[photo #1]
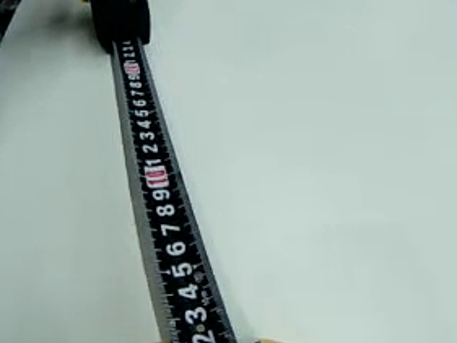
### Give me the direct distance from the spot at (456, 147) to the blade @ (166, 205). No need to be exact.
approx. 0.19 m

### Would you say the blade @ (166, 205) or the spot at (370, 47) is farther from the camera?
the spot at (370, 47)

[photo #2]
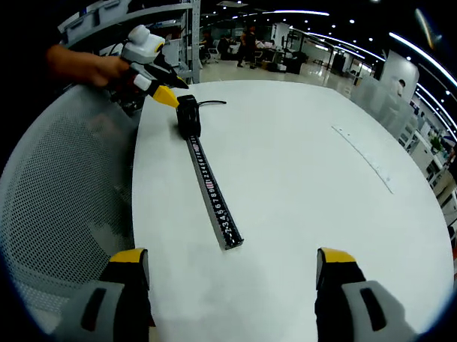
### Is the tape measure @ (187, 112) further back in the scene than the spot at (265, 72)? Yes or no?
no

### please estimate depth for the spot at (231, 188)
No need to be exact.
approx. 0.26 m

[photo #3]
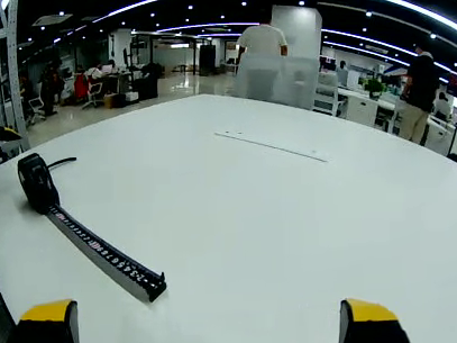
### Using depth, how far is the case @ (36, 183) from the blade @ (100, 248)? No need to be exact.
approx. 0.16 m

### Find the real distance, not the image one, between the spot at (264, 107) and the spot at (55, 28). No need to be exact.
approx. 6.57 m

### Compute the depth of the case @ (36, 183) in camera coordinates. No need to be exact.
approx. 0.27 m

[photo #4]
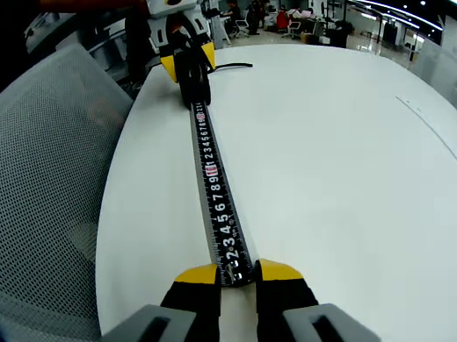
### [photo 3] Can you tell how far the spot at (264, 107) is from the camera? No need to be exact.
approx. 1.01 m

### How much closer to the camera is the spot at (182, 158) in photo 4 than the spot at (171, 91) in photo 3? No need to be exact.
4.93 m

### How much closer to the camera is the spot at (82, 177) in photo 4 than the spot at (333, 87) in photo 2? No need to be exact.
3.39 m

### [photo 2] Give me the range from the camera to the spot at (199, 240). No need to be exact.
approx. 0.20 m

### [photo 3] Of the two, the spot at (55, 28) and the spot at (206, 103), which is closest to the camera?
the spot at (206, 103)

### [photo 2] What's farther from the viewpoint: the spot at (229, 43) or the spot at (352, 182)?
the spot at (229, 43)

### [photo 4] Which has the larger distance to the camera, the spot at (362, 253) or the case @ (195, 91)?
the case @ (195, 91)

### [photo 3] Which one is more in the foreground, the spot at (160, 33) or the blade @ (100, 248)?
the blade @ (100, 248)

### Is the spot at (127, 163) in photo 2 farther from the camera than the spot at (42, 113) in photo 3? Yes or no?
no

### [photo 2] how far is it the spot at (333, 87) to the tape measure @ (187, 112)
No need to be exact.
approx. 5.27 m

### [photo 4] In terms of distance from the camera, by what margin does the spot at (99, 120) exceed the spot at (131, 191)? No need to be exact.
approx. 0.07 m

